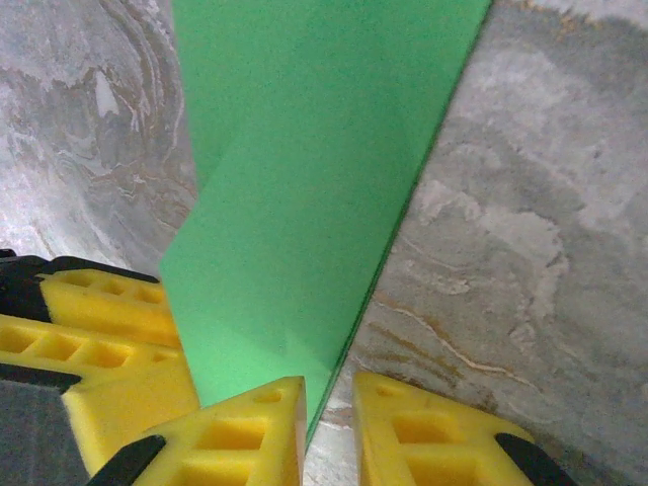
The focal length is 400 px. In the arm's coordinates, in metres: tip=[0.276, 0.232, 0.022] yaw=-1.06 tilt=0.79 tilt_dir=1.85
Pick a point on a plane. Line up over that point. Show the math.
Plane: at (305, 203)
Spot straight below the gripper: (349, 380)
Gap right in the image ~ -0.011 m
Gap up in the image ~ 0.043 m
Image right, in the arm's axes = (cos(yaw), sin(yaw)) = (cos(-1.06), sin(-1.06)) = (0.489, -0.872)
Image up, in the arm's axes = (-sin(yaw), cos(yaw)) = (0.872, 0.489)
Move = gap right * image right + gap up * image up = -0.011 * (0.489, -0.872) + 0.043 * (0.872, 0.489) = (0.032, 0.031) m
New position = tip + move = (0.276, 0.232) + (0.032, 0.031) = (0.308, 0.263) m
Length of the move = sqrt(0.032**2 + 0.031**2) = 0.045 m
Already lined up (within 0.02 m)? 0.045 >= 0.02, so no
